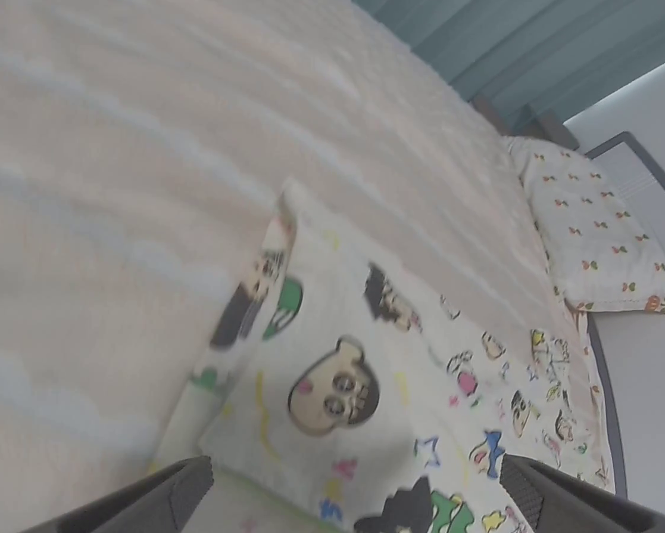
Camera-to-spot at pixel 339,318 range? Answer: Around 0.173 metres.
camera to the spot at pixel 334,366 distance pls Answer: Around 0.160 metres.
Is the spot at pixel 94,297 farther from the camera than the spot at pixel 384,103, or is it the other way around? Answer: The spot at pixel 384,103.
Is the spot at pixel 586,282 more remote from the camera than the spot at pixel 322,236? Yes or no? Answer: Yes.
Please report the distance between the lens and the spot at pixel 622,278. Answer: Around 0.553 metres.
